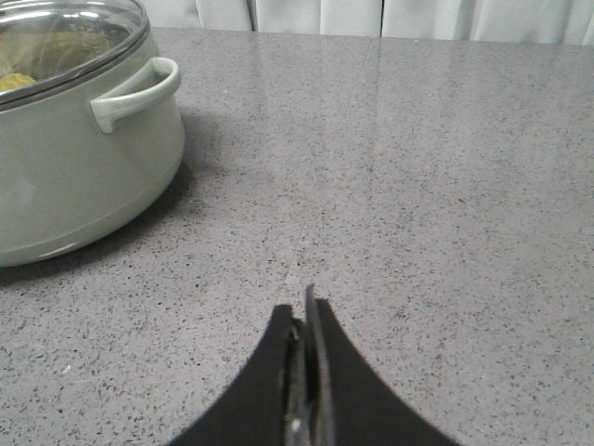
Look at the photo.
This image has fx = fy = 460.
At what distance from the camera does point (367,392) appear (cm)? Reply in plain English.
Point (367,392) appears at a camera distance of 7.4 cm.
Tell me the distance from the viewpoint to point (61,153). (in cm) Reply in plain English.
Point (61,153) is at a depth of 29.7 cm.
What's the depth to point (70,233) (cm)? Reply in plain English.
In camera coordinates, point (70,233) has a depth of 32.8 cm.
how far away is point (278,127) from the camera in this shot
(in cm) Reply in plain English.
Point (278,127) lies at roughly 49.5 cm from the camera.
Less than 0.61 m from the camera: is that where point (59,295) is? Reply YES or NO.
YES
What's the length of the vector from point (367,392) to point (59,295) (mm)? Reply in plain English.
Between point (367,392) and point (59,295), the distance is 316 mm.
